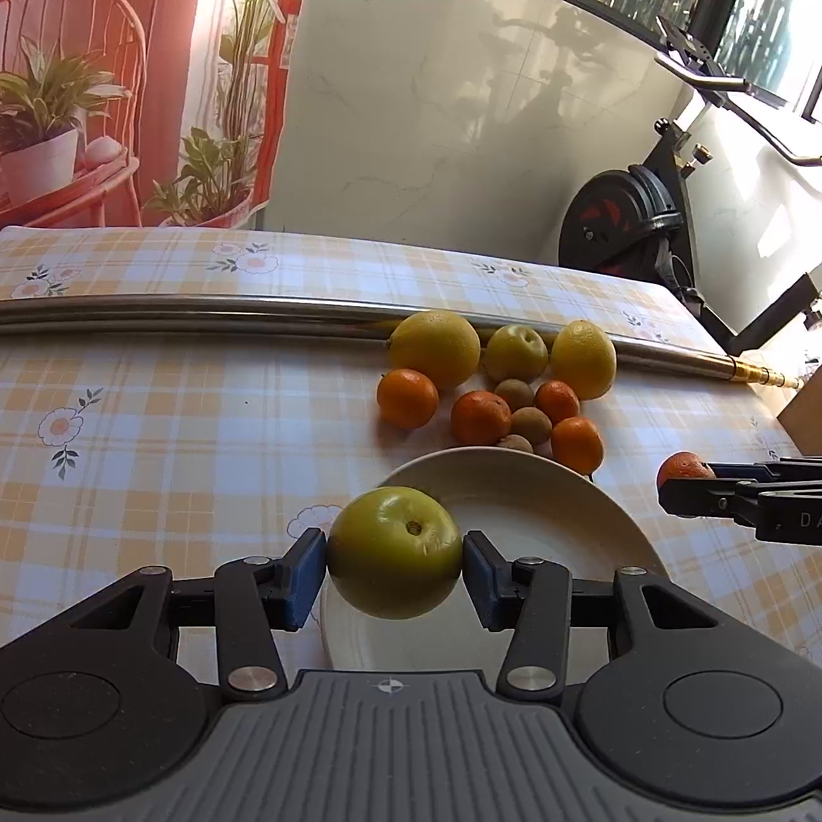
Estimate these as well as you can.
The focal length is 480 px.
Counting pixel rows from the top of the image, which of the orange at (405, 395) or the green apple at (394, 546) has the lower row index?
the orange

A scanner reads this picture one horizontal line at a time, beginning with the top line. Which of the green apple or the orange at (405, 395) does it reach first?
the orange

